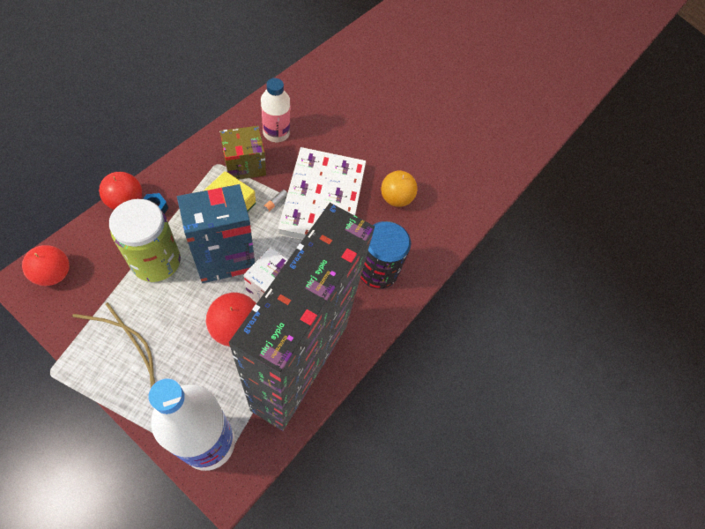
As the crow flies, the box at (x=243, y=152) to the bottle at (x=275, y=111) is 0.101 m.
Between the box at (x=243, y=152) and the spot at pixel (x=583, y=435), the more distant from the lens is the spot at pixel (x=583, y=435).
The 3D distance between the spot at pixel (x=279, y=324) and the spot at pixel (x=583, y=435) comes to 1.562 m.
From the viewpoint of this photo, the bottle at (x=275, y=111) is 0.946 m away.
Measured point to point, the spot at pixel (x=155, y=399) and the spot at pixel (x=229, y=143) are 0.553 m apart.
Comparing the spot at pixel (x=279, y=324) with the spot at pixel (x=372, y=286), the nearer to the camera is the spot at pixel (x=279, y=324).
From the camera's viewpoint, the closer of the spot at pixel (x=238, y=152) and the spot at pixel (x=313, y=321) is the spot at pixel (x=313, y=321).
